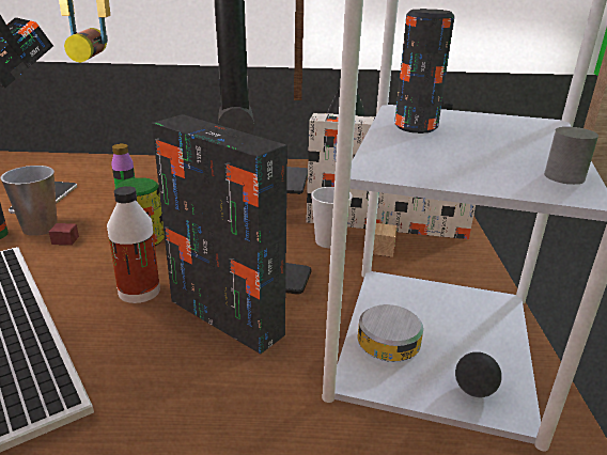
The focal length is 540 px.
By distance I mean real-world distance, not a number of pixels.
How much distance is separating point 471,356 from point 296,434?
224mm

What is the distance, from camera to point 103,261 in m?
0.911

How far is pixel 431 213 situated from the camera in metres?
1.000

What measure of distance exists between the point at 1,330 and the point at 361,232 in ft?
2.032

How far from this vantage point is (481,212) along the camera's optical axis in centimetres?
253.3

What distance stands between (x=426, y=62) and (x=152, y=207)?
53.5 centimetres

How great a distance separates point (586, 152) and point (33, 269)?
0.818 metres

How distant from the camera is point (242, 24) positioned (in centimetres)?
108.6

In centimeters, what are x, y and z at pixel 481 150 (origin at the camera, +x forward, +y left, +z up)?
(59.5, -19.7, 8.6)

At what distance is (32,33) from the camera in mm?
1206

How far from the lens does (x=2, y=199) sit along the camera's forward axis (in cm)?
111.6

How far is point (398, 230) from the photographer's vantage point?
1.028m

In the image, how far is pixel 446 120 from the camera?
69.5 cm

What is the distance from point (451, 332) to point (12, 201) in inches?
30.59

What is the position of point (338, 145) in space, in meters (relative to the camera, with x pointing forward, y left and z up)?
(0.495, -0.032, 0.076)

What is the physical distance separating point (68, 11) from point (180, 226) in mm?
604

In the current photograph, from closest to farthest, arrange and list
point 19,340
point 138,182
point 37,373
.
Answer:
point 37,373
point 19,340
point 138,182

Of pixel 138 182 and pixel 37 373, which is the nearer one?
pixel 37 373

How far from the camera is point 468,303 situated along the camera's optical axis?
2.668 feet

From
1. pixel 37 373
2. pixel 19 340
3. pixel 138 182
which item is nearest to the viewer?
pixel 37 373

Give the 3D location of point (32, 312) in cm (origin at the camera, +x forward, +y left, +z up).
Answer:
(75.5, 38.5, -12.1)

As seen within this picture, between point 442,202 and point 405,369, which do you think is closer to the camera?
point 405,369
